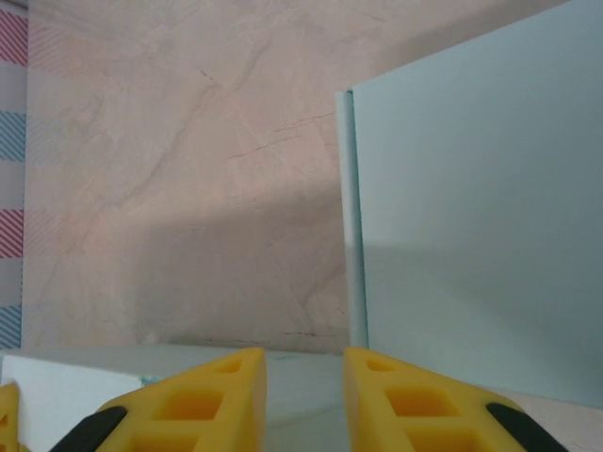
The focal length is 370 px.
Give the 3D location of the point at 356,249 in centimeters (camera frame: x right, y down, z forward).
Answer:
(2.1, 0.8, 13.4)

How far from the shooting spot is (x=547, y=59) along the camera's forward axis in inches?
3.75

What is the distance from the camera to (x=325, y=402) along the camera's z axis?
0.338ft

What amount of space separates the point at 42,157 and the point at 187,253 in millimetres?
410

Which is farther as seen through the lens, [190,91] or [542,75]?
[190,91]

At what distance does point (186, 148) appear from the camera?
285 millimetres

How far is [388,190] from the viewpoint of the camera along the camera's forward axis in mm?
125

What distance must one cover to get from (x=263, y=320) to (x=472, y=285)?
0.473ft

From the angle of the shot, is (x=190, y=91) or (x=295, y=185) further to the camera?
(x=190, y=91)

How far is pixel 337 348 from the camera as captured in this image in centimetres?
19.0

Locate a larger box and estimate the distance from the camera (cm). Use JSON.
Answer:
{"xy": [471, 208], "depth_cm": 10.7}

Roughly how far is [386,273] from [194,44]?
24.4cm

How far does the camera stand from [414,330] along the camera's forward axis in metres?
0.119

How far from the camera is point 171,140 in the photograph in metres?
0.299

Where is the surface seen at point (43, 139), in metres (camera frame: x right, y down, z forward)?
(-0.376, -0.130, 0.544)

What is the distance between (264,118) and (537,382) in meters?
0.189

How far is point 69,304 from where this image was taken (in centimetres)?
45.9
